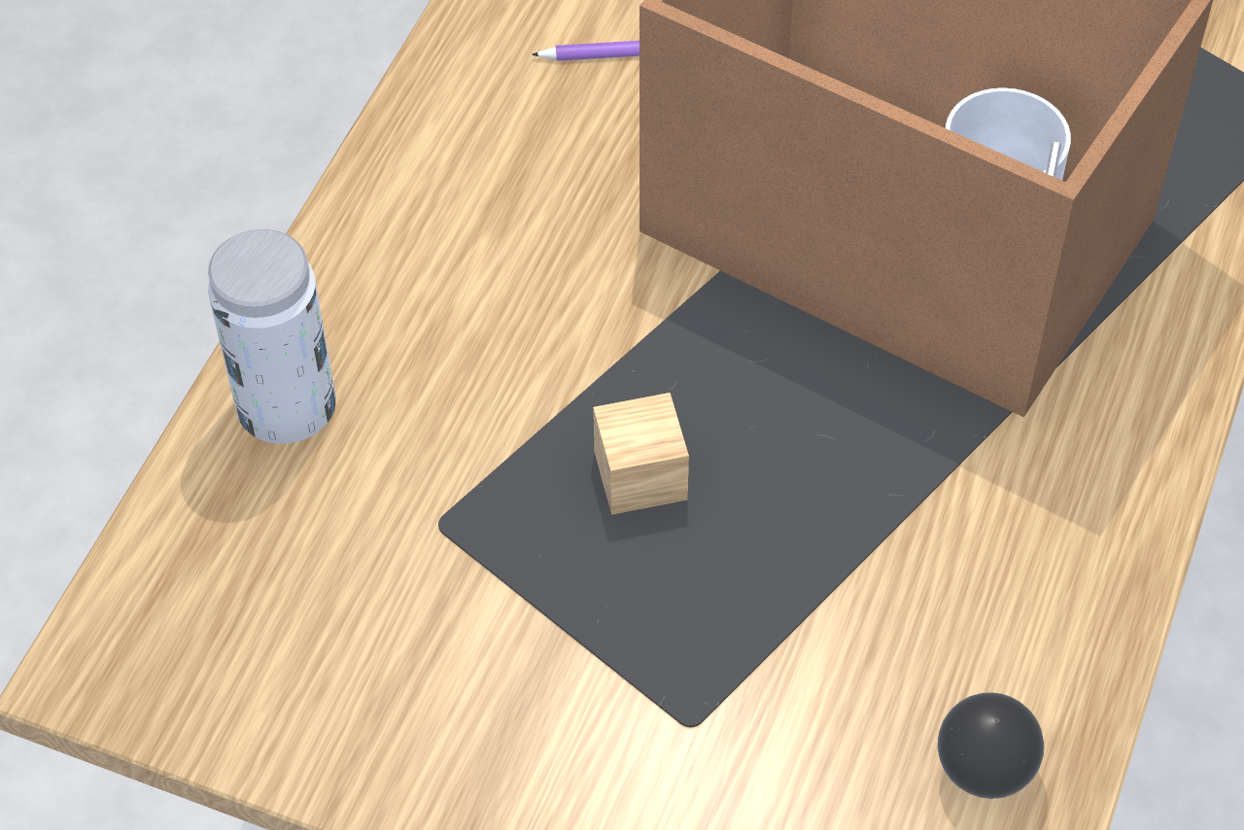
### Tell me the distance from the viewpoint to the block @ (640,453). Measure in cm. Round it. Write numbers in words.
one hundred forty-nine centimetres

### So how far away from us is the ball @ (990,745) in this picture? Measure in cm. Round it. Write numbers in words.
one hundred thirty-seven centimetres

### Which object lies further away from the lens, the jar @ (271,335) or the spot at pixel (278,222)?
the spot at pixel (278,222)

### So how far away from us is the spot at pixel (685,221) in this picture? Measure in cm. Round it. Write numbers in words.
one hundred sixty-two centimetres

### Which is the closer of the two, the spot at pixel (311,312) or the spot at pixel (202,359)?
the spot at pixel (311,312)

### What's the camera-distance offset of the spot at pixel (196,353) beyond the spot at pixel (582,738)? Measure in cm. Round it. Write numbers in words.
one hundred six centimetres

